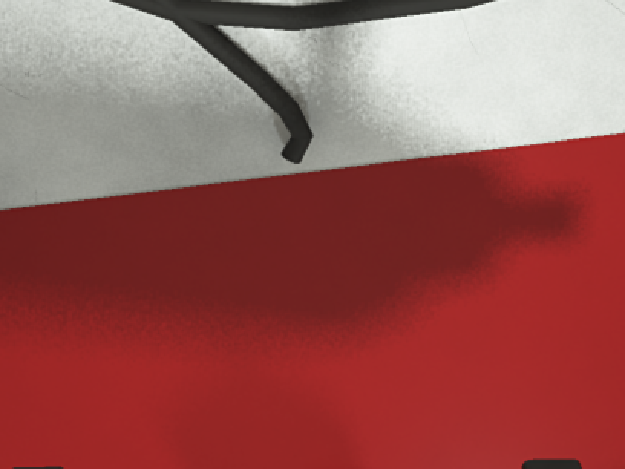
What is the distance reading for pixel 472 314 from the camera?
225mm

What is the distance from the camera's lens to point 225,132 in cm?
20.1

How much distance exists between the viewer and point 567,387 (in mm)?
236

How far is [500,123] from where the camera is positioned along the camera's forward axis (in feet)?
0.64

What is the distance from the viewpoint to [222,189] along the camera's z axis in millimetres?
209

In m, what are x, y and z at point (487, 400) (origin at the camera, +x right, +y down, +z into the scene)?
(0.057, 0.054, 0.240)

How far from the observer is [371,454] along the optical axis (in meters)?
0.25

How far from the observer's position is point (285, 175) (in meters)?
0.21

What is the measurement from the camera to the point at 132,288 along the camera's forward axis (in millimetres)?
226

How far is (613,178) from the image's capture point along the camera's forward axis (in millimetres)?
201

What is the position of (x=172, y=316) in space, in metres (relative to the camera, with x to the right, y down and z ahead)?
(-0.043, 0.025, 0.230)

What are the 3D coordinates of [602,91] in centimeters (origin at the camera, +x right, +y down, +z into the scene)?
(7.7, -3.8, 19.0)
